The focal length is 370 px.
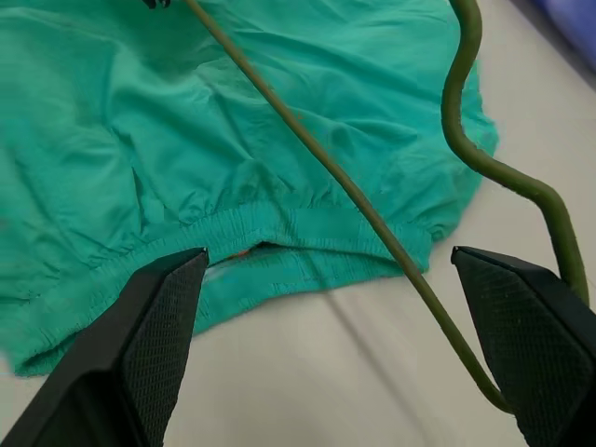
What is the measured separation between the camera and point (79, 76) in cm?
21.2

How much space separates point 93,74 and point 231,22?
0.352ft

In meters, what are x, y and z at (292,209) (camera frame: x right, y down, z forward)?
(-0.002, -0.009, 0.218)

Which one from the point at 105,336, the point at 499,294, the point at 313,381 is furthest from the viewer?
the point at 313,381

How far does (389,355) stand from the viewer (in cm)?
21.2

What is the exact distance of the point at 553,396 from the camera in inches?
2.50

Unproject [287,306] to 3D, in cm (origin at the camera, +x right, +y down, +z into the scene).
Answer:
(-0.5, 4.6, 20.6)

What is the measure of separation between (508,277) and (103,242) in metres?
0.17

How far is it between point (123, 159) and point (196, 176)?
0.04m

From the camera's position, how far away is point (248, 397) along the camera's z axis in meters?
0.18

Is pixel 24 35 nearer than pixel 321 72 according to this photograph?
Yes

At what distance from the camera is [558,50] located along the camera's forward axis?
419mm

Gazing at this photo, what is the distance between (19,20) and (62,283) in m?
0.15

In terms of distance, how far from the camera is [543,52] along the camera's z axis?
0.41 m

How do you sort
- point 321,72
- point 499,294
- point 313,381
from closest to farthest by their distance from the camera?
point 499,294 < point 313,381 < point 321,72

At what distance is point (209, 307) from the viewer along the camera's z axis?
19.2 centimetres

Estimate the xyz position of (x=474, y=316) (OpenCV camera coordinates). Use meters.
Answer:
(0.046, 0.024, 0.095)

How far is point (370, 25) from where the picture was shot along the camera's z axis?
0.33 metres

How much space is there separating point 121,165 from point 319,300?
13.4 centimetres

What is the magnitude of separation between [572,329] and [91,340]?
0.262 feet

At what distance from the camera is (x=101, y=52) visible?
0.22 metres

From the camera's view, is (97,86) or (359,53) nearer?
(97,86)
